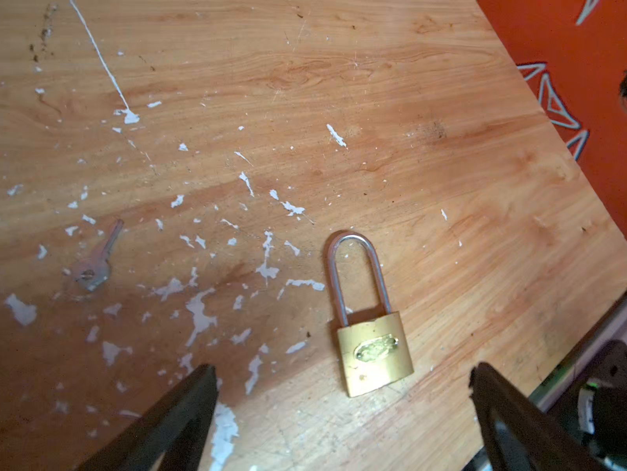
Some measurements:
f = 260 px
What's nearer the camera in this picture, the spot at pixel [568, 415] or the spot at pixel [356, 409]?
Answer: the spot at pixel [356, 409]
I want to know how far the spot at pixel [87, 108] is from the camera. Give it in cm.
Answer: 22.1 centimetres
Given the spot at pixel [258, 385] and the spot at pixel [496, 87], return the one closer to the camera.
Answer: the spot at pixel [258, 385]
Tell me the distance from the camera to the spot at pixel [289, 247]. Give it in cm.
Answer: 22.5 centimetres
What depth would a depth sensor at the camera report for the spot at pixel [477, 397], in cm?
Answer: 8.9 centimetres
